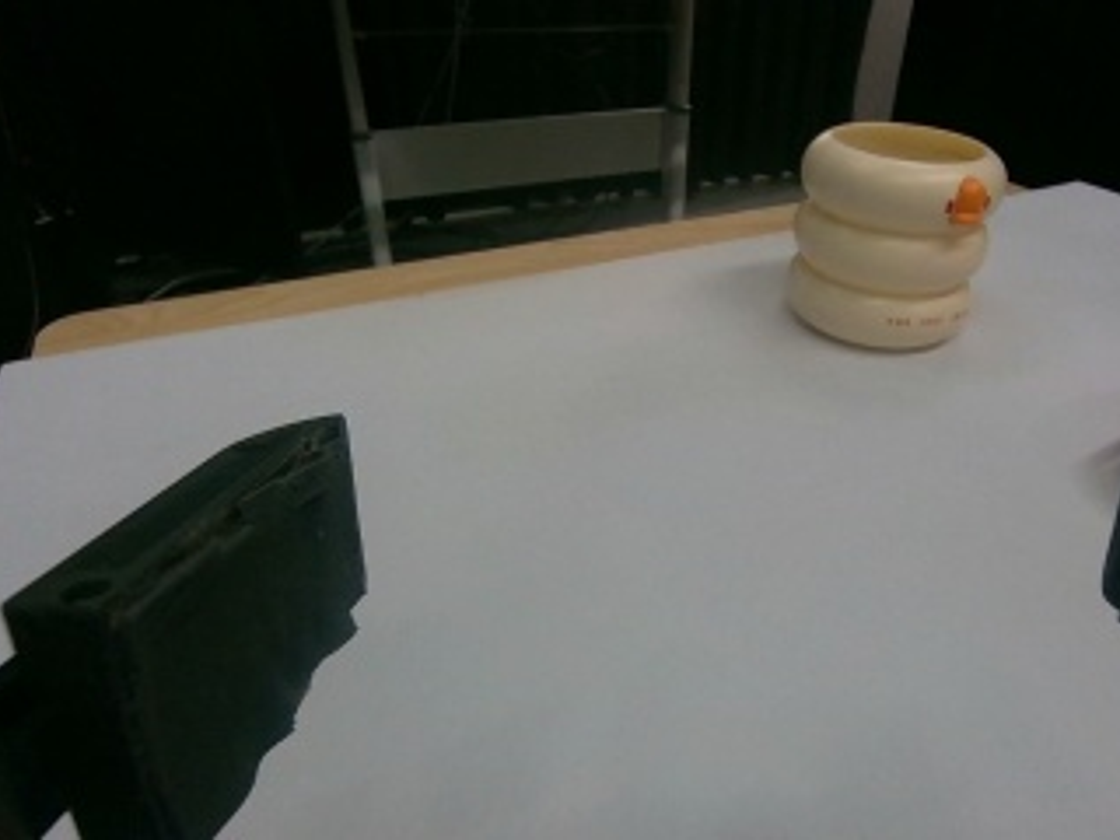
Q1. In a top-bottom mirrored copy of this photo, which side shows the cup, right or left?
A1. right

Q2. For the shortest reach from an image edge to the cup, should the arm enter from the left or right edge?
A2. right

